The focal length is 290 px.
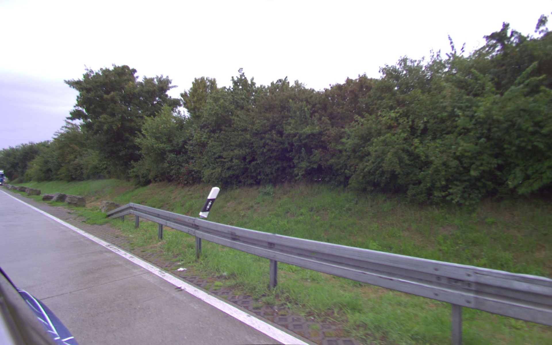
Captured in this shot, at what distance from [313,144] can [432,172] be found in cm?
368

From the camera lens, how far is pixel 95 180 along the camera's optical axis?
27.3 m

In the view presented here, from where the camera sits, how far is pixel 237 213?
30.5 feet

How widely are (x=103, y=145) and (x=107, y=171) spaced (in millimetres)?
5183

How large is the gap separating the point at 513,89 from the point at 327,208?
4448mm

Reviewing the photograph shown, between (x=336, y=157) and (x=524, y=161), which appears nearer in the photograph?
(x=524, y=161)

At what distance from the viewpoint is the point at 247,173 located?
431 inches

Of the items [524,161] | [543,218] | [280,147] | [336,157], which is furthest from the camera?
[280,147]

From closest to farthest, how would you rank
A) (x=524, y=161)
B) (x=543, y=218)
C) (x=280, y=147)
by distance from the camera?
(x=543, y=218) < (x=524, y=161) < (x=280, y=147)

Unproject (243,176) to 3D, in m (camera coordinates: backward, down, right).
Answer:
(-11.34, 0.21, -1.13)

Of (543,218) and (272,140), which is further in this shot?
(272,140)

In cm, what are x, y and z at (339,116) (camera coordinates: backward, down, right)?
(-852, -161, 201)

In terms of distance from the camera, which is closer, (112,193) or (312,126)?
(312,126)

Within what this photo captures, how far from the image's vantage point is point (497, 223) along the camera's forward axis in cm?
502

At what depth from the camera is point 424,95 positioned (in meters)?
6.06

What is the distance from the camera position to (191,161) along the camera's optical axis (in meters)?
14.7

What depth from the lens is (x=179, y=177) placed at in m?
16.2

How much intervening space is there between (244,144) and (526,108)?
26.1 ft

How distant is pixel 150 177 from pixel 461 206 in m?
14.6

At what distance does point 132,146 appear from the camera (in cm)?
1983

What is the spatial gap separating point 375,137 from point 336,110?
193 centimetres

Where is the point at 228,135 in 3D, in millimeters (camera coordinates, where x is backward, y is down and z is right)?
(-11365, -1378, -1715)

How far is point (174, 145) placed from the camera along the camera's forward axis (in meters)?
15.1
